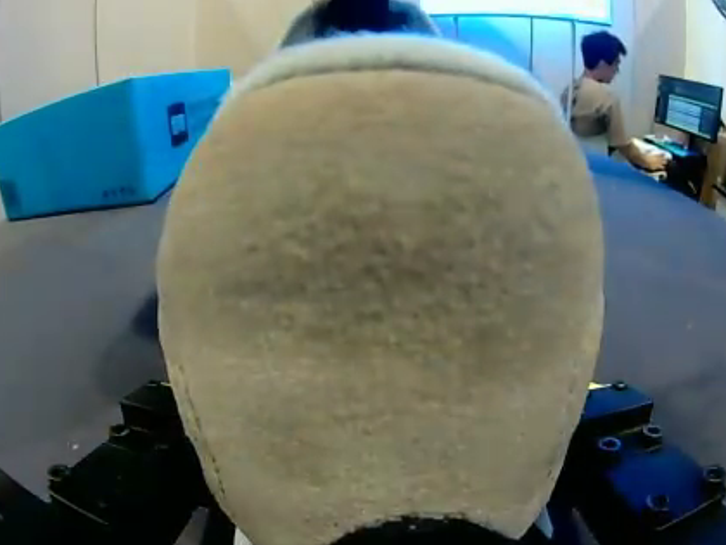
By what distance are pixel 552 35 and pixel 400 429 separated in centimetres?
239.1

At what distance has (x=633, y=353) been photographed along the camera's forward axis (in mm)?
144

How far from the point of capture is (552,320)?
0.049 meters

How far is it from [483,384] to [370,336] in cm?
1.8

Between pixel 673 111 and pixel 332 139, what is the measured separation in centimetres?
275.6

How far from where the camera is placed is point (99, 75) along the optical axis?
169.6 centimetres

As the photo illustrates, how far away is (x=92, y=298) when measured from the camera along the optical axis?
20.3 cm

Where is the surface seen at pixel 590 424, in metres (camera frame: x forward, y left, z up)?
(0.061, -0.046, -0.033)

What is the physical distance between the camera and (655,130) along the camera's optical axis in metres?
1.836

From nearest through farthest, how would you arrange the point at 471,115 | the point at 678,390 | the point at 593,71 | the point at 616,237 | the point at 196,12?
the point at 471,115, the point at 678,390, the point at 616,237, the point at 593,71, the point at 196,12

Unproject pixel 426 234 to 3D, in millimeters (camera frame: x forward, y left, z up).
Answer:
(45, -8, 5)

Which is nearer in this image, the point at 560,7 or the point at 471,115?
the point at 471,115

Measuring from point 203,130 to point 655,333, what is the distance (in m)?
0.582

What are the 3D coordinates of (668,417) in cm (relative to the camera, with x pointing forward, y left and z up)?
(10.7, -12.8, -6.9)

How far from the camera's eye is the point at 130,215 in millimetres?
329

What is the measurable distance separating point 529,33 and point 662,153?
1068mm

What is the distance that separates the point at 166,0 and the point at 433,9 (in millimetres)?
1883

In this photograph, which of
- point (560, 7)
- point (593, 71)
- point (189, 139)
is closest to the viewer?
point (189, 139)

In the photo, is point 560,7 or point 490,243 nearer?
point 490,243

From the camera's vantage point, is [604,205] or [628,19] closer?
[604,205]

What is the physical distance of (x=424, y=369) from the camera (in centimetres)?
5.0

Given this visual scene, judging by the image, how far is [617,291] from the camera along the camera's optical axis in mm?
188

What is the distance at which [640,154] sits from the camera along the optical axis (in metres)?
1.453
